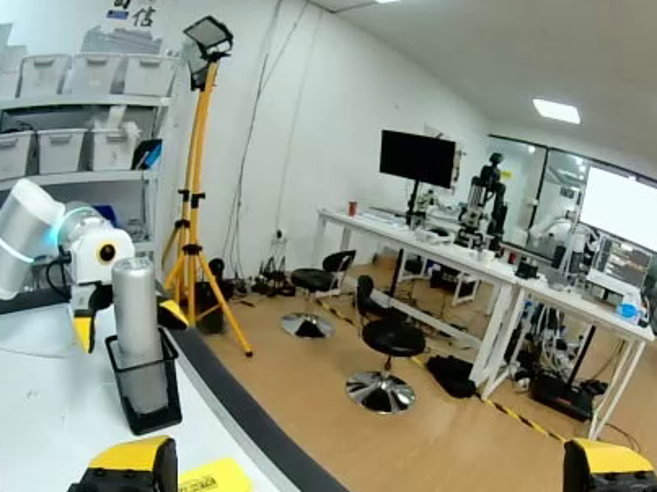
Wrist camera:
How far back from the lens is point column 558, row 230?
~261.8 centimeters.
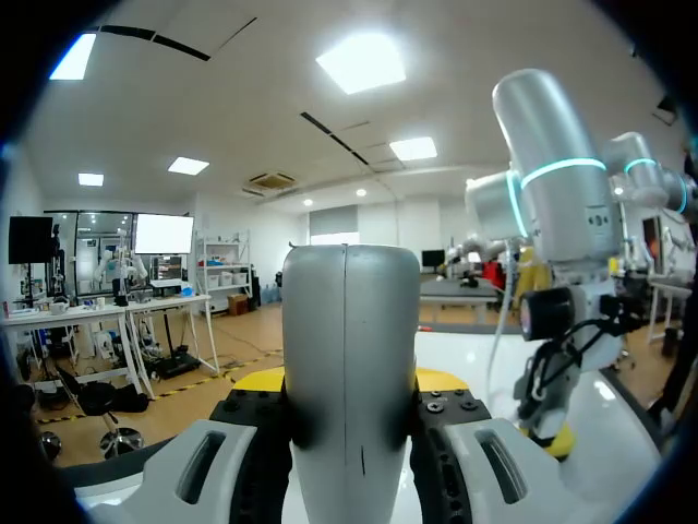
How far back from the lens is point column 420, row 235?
~488.7 centimeters.
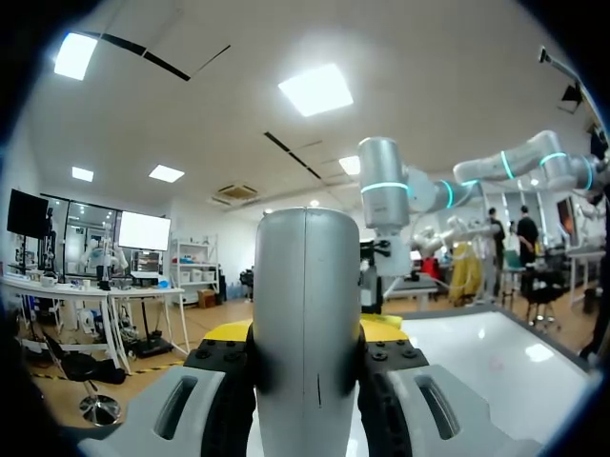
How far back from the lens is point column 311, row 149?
~283.6 centimeters.
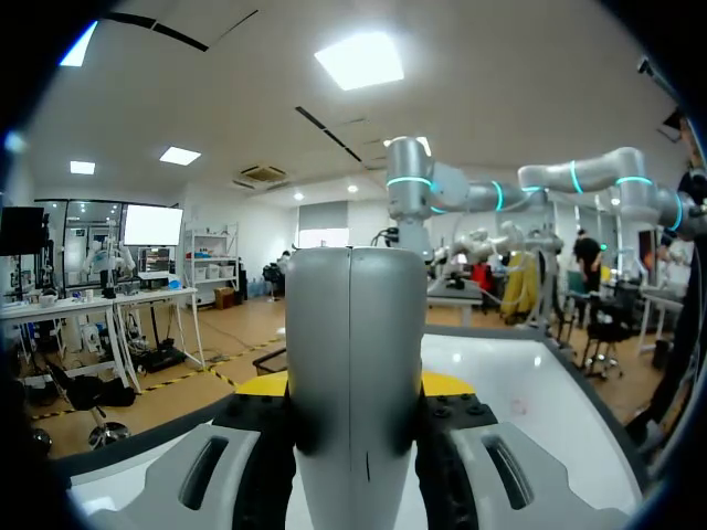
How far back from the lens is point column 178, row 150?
~229.0 centimeters.
